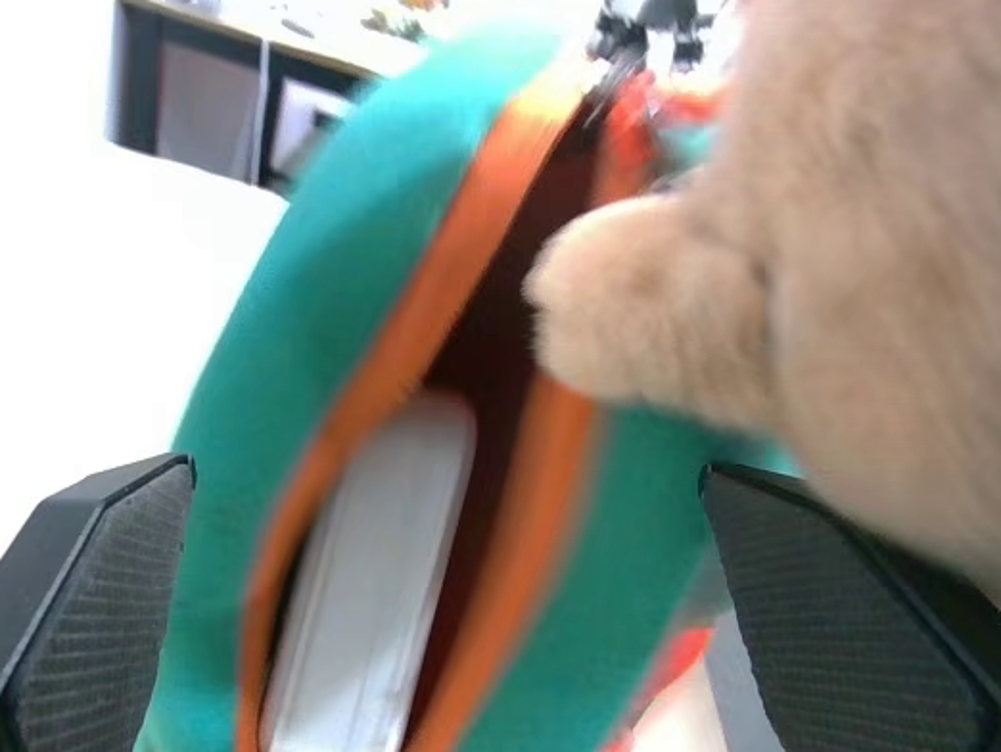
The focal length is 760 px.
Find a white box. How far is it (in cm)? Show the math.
Position in the image: (376, 605)
Endpoints: (295, 571), (435, 606)
Size in pixels = √((435 - 295)² + (606 - 571)²) = 144 px
True size ≈ 2.4 cm
Depth = focal length × true size / size in pixels = 760 × 2.4 / 144 = 12.7 cm
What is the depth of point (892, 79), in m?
0.064
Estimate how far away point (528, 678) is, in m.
0.117
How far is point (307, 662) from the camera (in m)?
0.125
